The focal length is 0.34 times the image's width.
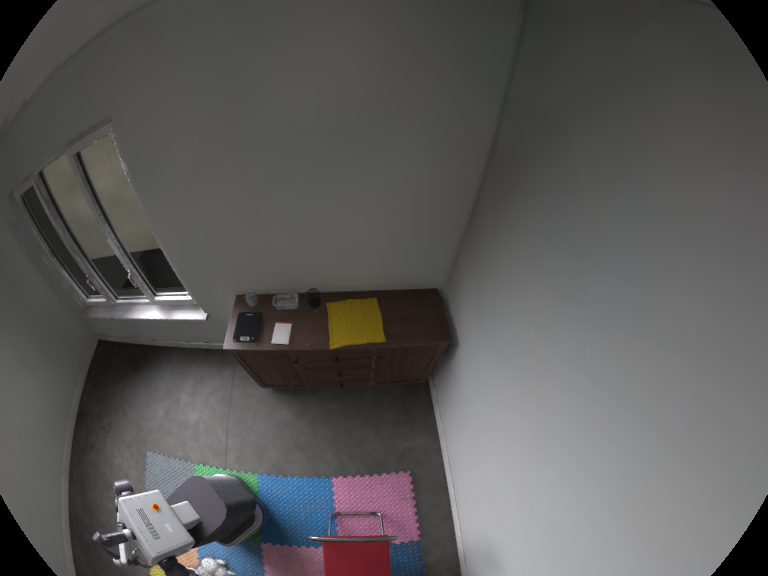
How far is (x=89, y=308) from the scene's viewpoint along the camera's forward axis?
4.998 feet

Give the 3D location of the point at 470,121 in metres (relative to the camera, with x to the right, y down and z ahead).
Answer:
(0.374, -0.719, 0.935)

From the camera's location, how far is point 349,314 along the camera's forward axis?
158.9 centimetres

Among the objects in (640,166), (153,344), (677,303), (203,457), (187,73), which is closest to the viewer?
(677,303)

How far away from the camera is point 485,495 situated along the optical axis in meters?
1.054

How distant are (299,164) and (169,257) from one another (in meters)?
1.075

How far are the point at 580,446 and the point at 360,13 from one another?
5.284ft

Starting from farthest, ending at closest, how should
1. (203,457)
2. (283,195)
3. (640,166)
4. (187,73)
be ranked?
1. (203,457)
2. (283,195)
3. (187,73)
4. (640,166)

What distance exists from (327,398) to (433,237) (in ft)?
4.936

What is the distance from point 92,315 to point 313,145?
290.5 centimetres

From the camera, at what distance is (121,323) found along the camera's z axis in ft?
5.593

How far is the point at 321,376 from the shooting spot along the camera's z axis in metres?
1.769

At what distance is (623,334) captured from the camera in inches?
18.13

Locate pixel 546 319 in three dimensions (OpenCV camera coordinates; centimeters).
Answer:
(56.1, 10.9, 78.4)

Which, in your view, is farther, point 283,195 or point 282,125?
point 283,195

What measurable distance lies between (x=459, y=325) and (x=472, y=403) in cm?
48.1

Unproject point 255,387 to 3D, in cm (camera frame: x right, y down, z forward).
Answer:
(-110.5, 85.6, 196.4)

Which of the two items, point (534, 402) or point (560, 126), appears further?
point (534, 402)

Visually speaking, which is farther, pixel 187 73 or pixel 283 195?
pixel 283 195

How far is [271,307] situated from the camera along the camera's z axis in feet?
5.159

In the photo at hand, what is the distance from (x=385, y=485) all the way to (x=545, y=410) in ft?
4.656

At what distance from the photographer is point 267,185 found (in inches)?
42.16

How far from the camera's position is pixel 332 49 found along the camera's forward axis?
26.08 inches
